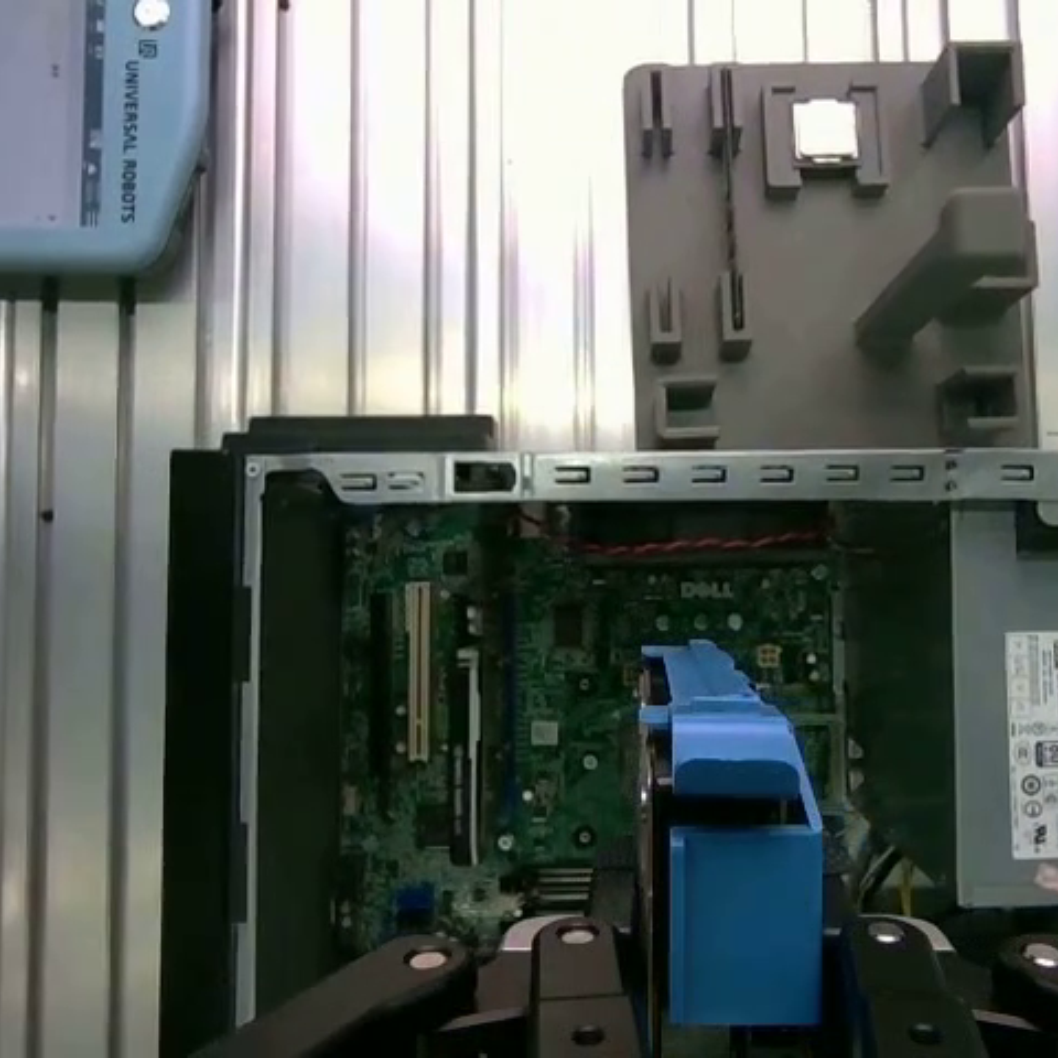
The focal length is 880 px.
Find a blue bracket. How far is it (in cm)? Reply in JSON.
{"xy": [743, 882], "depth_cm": 11.7}
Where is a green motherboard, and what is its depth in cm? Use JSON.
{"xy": [494, 638], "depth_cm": 38.4}
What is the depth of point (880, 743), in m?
0.39
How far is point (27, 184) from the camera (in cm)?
42.7
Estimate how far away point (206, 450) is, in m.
0.28
